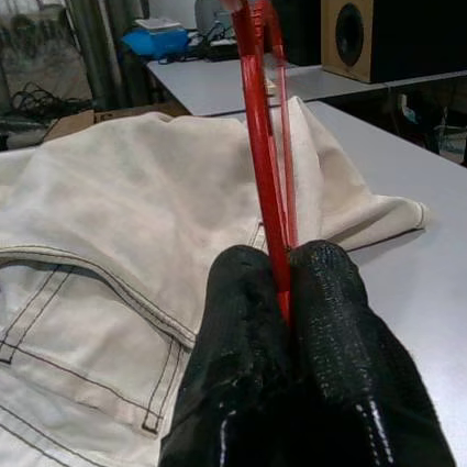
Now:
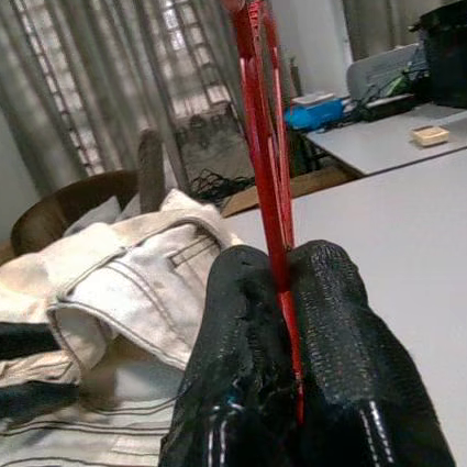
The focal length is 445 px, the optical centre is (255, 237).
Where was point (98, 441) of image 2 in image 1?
out of view
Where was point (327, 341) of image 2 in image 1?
on the gripper
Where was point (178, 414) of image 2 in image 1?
on the gripper
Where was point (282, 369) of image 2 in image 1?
on the gripper
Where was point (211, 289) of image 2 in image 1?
on the gripper
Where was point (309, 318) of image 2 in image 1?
on the gripper
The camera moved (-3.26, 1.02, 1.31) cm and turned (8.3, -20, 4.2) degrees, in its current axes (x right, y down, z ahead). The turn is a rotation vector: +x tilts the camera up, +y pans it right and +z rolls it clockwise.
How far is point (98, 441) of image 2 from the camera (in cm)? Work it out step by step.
In image 1: out of view, so can't triangulate
Depth ≈ 24.1 cm
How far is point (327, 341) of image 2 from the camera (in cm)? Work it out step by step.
In image 1: it moves with the camera, so can't triangulate
Depth ≈ 6.3 cm
